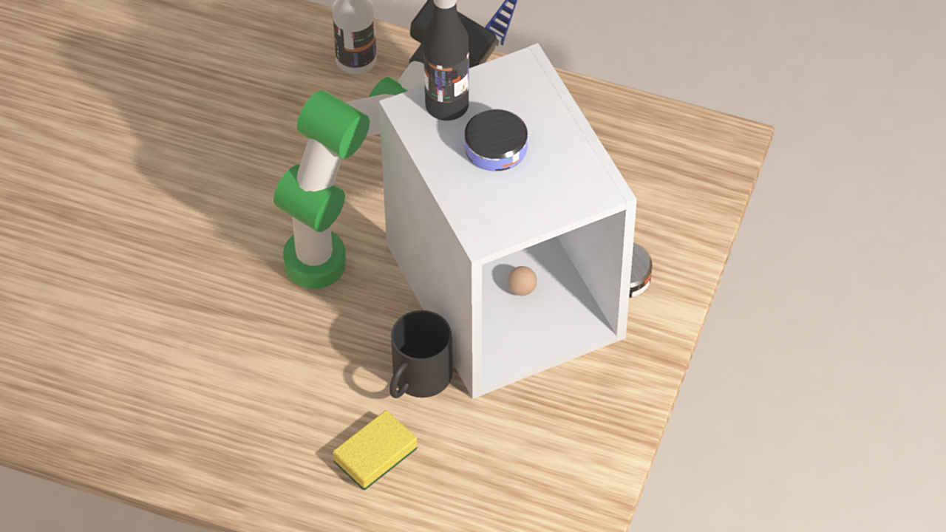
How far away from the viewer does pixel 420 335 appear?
12.194 ft

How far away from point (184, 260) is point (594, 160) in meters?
0.677

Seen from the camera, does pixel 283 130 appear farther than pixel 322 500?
Yes

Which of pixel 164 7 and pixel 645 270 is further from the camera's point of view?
pixel 164 7

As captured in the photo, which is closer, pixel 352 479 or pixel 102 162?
pixel 352 479

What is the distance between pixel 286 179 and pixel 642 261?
0.531 metres

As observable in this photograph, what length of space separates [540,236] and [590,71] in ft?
5.393

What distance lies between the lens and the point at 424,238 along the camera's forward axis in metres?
3.622

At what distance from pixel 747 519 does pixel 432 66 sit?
1329 mm

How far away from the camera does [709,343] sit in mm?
4690

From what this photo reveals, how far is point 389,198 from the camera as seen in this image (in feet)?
12.239

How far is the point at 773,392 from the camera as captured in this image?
462.9 centimetres

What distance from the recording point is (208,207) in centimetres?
389.3

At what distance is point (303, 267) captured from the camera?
149.08 inches

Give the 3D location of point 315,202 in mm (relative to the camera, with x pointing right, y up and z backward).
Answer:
(-220, 89, -3660)

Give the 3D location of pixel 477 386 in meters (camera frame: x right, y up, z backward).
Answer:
(0.007, -0.168, -3.676)

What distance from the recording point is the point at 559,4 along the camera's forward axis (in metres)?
5.153
